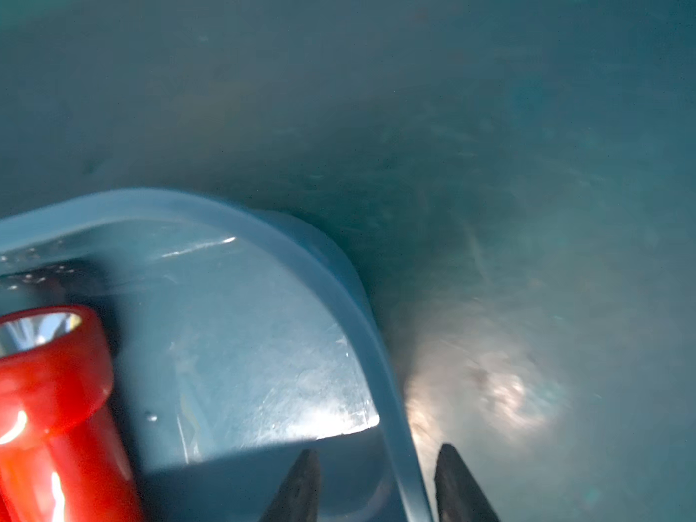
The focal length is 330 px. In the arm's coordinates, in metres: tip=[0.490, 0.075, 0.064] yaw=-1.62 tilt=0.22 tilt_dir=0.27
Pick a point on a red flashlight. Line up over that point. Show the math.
Red flashlight: at (18, 377)
Where the gripper would land: (375, 380)
Offset right in the image ≈ -0.113 m
Offset up in the image ≈ 0.019 m
Image right, in the arm's axes = (cos(yaw), sin(yaw)) = (cos(-1.62), sin(-1.62)) = (-0.049, -0.999)
Image up, in the arm's axes = (-sin(yaw), cos(yaw)) = (0.999, -0.049)
Move = offset right × image right + offset up × image up = -0.113 × (-0.049, -0.999) + 0.019 × (0.999, -0.049) = (0.025, 0.112) m
New position = tip + move = (0.490, 0.075) + (0.025, 0.112) = (0.515, 0.187) m
Distance to move = √(0.025² + 0.112²) = 0.115 m
Lined up to begin with (within 0.02 m)? 0.115 ≥ 0.02, so no
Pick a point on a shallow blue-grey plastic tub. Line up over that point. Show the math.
Shallow blue-grey plastic tub: at (249, 354)
Where the gripper would land: (375, 380)
Offset right in the image ≈ -0.053 m
Offset up in the image ≈ 0.012 m
Image right, in the arm's axes = (cos(yaw), sin(yaw)) = (cos(-1.62), sin(-1.62)) = (-0.049, -0.999)
Image up, in the arm's axes = (-sin(yaw), cos(yaw)) = (0.999, -0.049)
Move = offset right × image right + offset up × image up = -0.053 × (-0.049, -0.999) + 0.012 × (0.999, -0.049) = (0.015, 0.052) m
New position = tip + move = (0.490, 0.075) + (0.015, 0.052) = (0.505, 0.127) m
Distance to move = √(0.015² + 0.052²) = 0.054 m
Lined up to begin with (within 0.02 m)? 0.054 ≥ 0.02, so no
